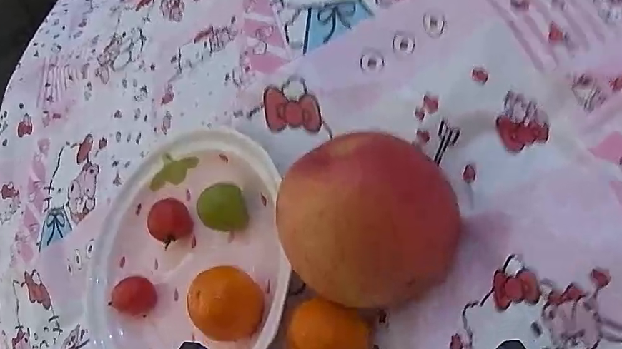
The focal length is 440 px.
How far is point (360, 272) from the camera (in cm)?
17.5
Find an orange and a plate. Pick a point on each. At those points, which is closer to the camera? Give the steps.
Orange: pixel (224, 300), depth ≈ 22.9 cm
Plate: pixel (136, 345), depth ≈ 29.0 cm
Depths: 22.9 < 29.0
Closer to the camera: orange
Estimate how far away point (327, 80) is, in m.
0.26
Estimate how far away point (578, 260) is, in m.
0.16
